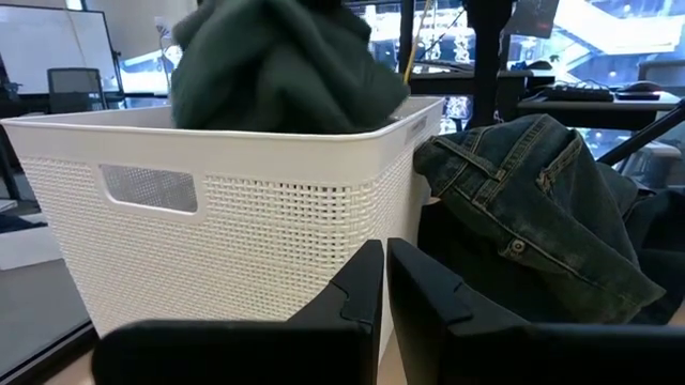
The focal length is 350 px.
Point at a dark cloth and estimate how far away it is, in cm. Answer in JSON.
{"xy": [279, 74], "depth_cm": 22.6}
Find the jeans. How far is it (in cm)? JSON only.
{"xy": [541, 202], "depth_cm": 26.7}
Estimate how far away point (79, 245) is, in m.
0.278
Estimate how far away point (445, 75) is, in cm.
109.3
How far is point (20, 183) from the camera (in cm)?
321.7
